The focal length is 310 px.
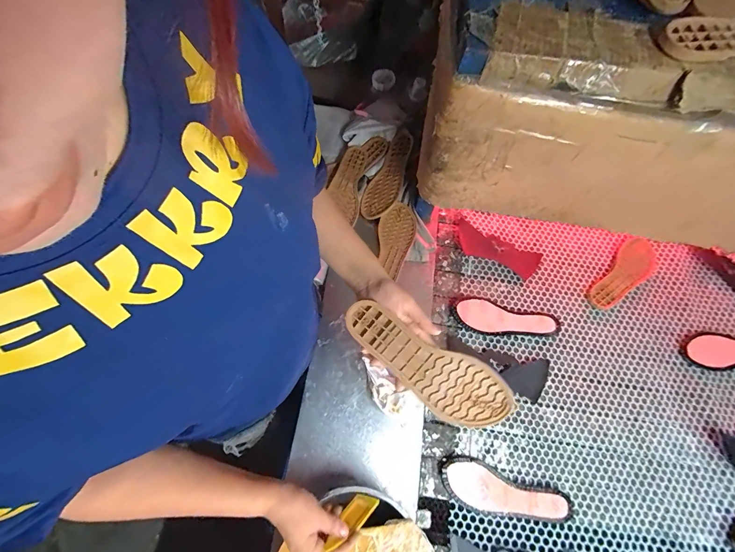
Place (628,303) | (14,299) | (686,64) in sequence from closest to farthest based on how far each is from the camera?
(14,299)
(686,64)
(628,303)

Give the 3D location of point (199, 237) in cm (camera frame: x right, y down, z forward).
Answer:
(-11.0, -2.5, 20.4)

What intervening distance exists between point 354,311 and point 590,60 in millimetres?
424

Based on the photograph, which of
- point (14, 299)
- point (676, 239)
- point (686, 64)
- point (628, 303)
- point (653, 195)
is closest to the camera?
point (14, 299)

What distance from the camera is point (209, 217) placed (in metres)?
0.20

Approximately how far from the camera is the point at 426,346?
0.41 m

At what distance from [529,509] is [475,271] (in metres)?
0.47

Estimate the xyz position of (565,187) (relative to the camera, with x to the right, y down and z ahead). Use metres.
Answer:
(0.343, -0.154, 0.537)

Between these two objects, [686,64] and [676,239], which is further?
[676,239]

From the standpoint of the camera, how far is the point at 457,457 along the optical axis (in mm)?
594

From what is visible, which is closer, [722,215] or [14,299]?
[14,299]

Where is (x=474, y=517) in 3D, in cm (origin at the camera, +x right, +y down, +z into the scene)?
(19.5, 43.9, 56.3)

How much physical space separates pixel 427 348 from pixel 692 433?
65.5 centimetres

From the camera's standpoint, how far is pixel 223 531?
5.469ft

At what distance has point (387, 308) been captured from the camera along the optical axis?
408 millimetres

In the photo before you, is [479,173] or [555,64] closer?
[555,64]

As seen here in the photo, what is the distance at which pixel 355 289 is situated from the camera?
1.449 feet

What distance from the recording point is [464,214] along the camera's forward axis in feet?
2.55

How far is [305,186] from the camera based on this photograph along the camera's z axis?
0.29 metres

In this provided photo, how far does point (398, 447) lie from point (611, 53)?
2.190 feet

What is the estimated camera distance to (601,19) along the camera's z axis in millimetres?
399

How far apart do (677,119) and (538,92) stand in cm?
17.5

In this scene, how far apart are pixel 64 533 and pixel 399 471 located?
1361mm
